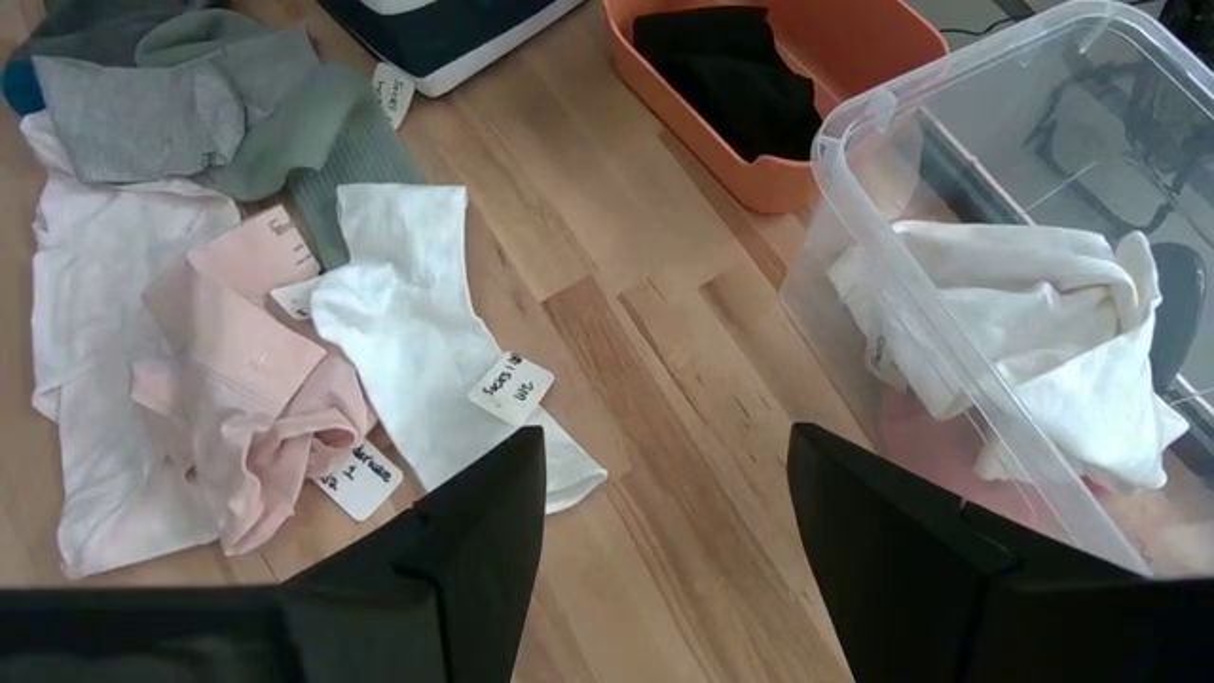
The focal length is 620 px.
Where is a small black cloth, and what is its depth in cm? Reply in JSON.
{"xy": [706, 46], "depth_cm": 40.6}
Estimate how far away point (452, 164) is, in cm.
42.3
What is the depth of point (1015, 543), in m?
0.063
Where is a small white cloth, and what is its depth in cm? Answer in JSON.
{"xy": [110, 230], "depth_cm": 39.2}
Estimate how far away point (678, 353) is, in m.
0.381
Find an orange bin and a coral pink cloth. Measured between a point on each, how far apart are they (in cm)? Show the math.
Orange bin: pixel (848, 40), depth ≈ 41.4 cm
Coral pink cloth: pixel (255, 401), depth ≈ 31.5 cm
Offset in the image plane ≈ 41.7 cm
Depth offset = 41.4 - 31.5 = 9.9 cm
Distance = √(offset in the image plane² + depth offset²) = √(41.7² + 9.9²) = 42.9 cm
